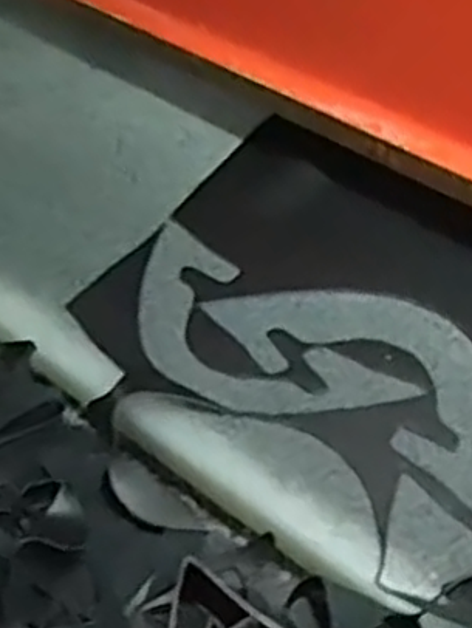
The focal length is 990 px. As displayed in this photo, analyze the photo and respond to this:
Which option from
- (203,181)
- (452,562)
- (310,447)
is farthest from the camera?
(203,181)

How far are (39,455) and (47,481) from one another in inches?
1.26

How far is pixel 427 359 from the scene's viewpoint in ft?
2.31

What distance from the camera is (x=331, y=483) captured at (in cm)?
62.2

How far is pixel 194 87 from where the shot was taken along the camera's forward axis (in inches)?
35.91

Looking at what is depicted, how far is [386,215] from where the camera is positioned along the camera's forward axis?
797 mm

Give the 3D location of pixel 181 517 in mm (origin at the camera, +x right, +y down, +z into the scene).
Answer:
(-36, 134, 649)

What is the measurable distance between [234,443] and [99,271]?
0.19 m

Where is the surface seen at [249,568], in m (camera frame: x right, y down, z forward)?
(0.009, 0.160, 0.616)

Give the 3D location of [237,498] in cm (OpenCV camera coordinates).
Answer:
(0.1, 11.8, 62.6)

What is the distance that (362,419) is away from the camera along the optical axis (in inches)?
26.19

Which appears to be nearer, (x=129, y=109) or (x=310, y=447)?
(x=310, y=447)

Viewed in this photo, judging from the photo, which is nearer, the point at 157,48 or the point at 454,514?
the point at 454,514

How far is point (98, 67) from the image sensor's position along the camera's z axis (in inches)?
37.03

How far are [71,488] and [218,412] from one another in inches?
4.22

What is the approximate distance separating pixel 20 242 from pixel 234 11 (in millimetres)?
312

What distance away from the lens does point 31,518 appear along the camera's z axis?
0.64 metres

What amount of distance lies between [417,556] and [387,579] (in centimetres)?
3.0

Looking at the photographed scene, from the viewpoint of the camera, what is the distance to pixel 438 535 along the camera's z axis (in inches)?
23.28

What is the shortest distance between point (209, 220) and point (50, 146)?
0.539 feet

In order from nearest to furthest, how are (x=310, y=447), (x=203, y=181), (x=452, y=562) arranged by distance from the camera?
(x=452, y=562) → (x=310, y=447) → (x=203, y=181)

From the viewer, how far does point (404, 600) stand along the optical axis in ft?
1.81

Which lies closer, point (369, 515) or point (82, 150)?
point (369, 515)
